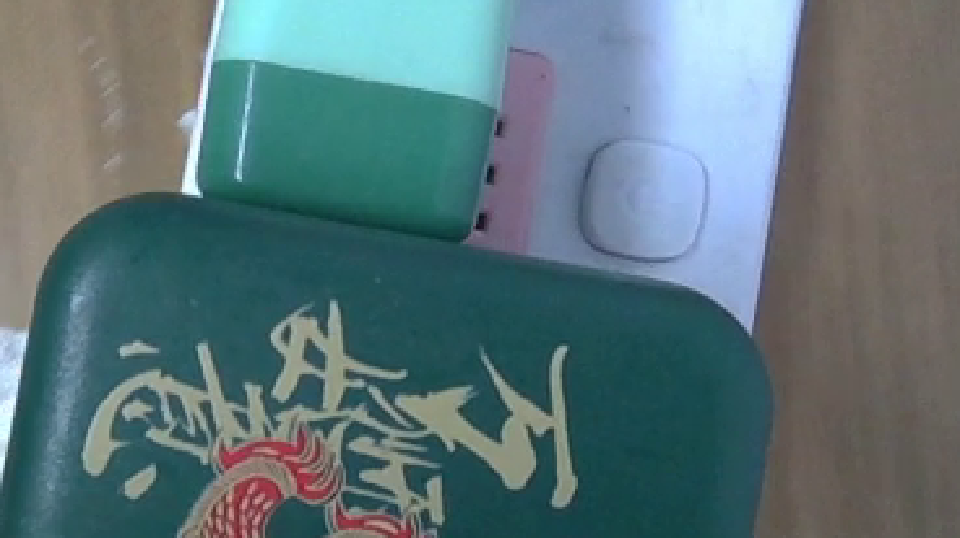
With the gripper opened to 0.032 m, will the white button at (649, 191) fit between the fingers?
yep

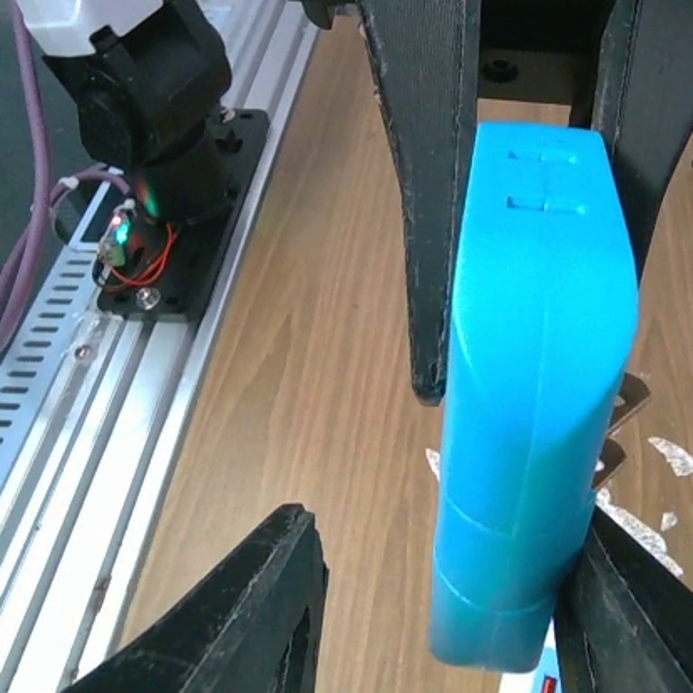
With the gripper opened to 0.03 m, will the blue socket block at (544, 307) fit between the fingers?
yep

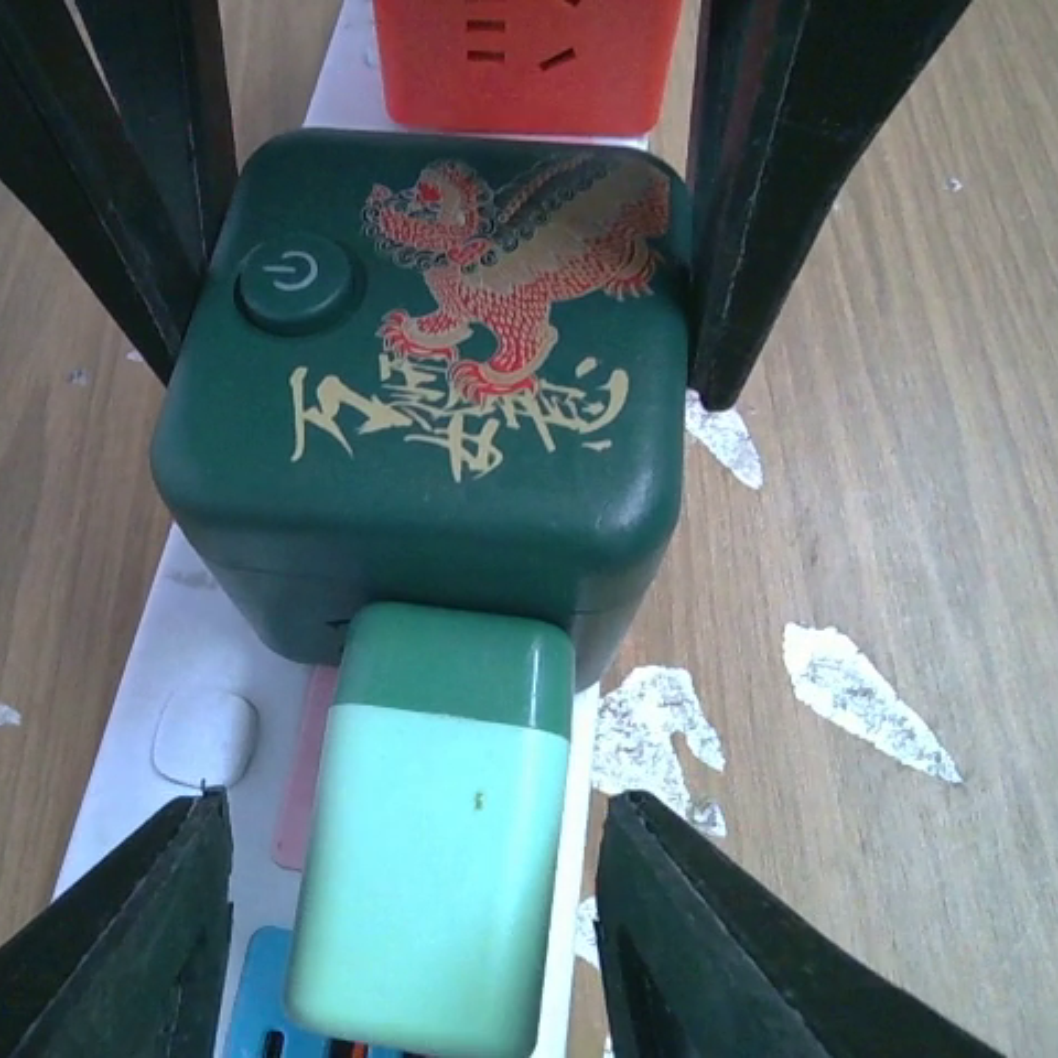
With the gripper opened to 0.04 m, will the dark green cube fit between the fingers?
nope

